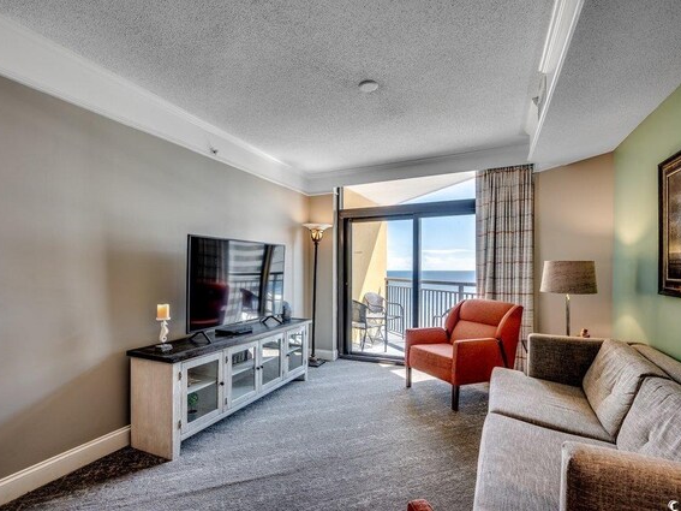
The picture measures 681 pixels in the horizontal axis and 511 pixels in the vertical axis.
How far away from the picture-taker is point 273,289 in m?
3.49

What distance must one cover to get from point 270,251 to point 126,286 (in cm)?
134

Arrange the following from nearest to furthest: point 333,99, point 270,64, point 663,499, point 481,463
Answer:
1. point 663,499
2. point 481,463
3. point 270,64
4. point 333,99

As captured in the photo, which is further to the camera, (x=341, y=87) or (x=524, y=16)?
(x=341, y=87)

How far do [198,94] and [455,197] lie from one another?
9.89 feet

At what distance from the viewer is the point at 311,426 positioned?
8.78 ft

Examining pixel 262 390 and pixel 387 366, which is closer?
pixel 262 390

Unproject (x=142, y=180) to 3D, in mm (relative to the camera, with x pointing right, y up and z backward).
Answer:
(-1497, 561, -2505)

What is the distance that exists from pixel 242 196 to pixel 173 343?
1.65 metres

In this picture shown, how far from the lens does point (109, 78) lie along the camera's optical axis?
2258 millimetres

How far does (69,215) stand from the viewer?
2.05 meters

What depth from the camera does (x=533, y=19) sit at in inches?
70.4

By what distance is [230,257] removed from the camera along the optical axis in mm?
2877

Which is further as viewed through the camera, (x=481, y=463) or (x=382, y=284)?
(x=382, y=284)

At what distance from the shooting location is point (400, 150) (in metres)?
3.84

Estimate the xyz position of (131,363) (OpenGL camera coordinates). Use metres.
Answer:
(-1.47, -0.76, -2.33)

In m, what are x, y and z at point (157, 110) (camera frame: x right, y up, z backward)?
(-1.44, 1.14, -2.61)

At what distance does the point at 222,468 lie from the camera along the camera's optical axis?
2096 mm

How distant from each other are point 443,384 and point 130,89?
389 cm

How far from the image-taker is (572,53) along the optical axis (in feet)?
5.41

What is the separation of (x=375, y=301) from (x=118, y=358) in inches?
129

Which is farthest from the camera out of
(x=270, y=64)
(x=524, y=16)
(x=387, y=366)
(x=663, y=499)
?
(x=387, y=366)

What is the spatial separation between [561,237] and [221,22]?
352 cm
